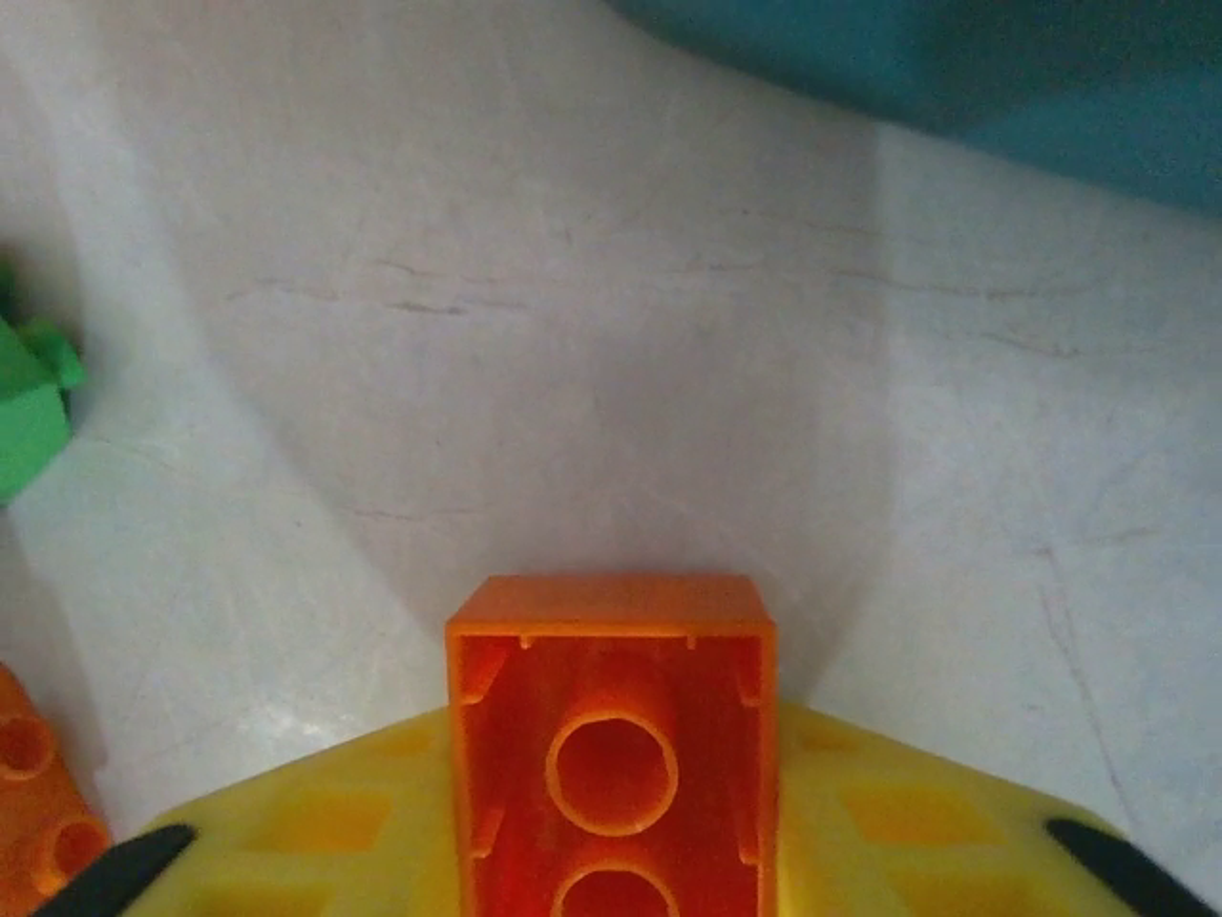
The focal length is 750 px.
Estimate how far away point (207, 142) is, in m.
0.095
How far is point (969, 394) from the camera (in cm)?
8.7
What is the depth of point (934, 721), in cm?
9.2
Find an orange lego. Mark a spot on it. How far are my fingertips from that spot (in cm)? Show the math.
Where the fingertips would meet: pixel (614, 744), depth ≈ 9.3 cm
Orange lego: pixel (613, 698), depth ≈ 7.7 cm
Forward = object depth - fingertip depth = 7.7 - 9.3 = -1.6 cm
Right of the fingertips ≈ 0.0 cm
Down from the fingertips ≈ -1.1 cm
Total distance = √(forward² + right² + down²) = √((-1.6)² + 0.0² + (-1.1)²) = 1.9 cm
